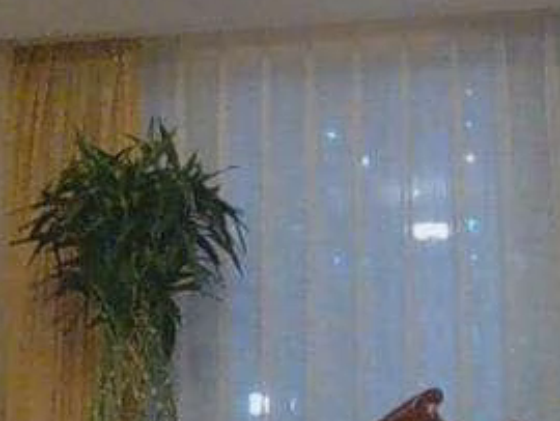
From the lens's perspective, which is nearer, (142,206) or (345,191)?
(142,206)

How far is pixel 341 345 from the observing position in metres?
3.300

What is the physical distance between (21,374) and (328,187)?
148.4 centimetres

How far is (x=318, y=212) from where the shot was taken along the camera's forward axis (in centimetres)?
340.5

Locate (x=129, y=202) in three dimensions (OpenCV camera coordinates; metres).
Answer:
(-0.478, -0.024, 2.592)

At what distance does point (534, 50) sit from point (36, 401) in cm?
246.4

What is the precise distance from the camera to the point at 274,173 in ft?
11.356

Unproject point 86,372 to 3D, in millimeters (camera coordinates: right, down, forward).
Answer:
(-781, 652, 3229)

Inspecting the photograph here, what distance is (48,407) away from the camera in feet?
10.645

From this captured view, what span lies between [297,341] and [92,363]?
2.738 ft

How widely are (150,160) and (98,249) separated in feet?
1.090

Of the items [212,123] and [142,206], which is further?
[212,123]

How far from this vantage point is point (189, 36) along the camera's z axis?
3630mm

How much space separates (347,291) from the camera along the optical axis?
10.941ft

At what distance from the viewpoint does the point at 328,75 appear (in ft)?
11.475

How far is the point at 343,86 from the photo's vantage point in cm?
347.9

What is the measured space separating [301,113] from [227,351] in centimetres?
104.7

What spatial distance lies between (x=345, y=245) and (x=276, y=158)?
47.0 centimetres

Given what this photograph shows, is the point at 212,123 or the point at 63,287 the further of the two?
the point at 212,123

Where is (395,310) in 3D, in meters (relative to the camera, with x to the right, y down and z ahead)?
(0.462, 0.404, 3.295)

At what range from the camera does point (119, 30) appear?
335.4 centimetres
